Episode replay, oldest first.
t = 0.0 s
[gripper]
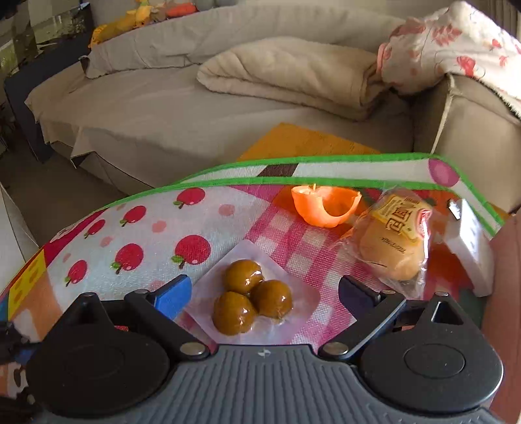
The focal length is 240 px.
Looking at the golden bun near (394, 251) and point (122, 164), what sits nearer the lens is the golden bun near (394, 251).
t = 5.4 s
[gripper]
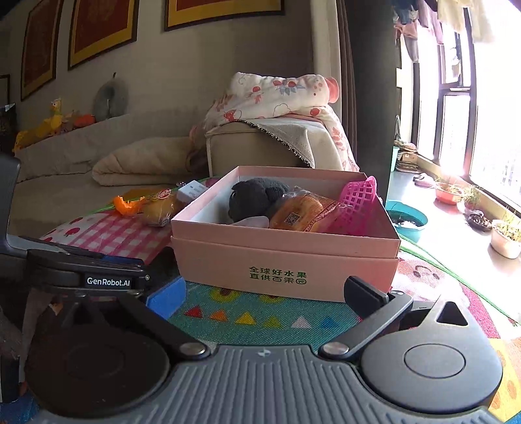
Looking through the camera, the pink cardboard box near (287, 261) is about 191 mm away.
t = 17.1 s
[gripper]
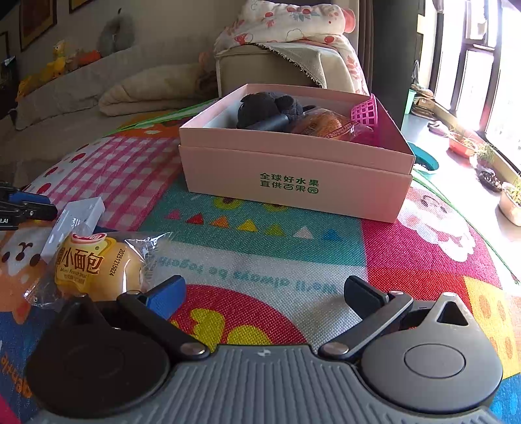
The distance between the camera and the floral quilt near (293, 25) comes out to 386 mm.
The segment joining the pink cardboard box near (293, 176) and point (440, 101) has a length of 3546 mm.
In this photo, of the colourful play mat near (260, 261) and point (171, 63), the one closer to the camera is the colourful play mat near (260, 261).
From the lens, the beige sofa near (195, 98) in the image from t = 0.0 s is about 586 mm away.
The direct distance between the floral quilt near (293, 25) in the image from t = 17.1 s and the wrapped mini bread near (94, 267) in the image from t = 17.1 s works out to 535 mm.
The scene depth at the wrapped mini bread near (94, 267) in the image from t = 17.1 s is 115 mm.
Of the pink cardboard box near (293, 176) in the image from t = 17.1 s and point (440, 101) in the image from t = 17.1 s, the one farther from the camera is point (440, 101) in the image from t = 17.1 s.
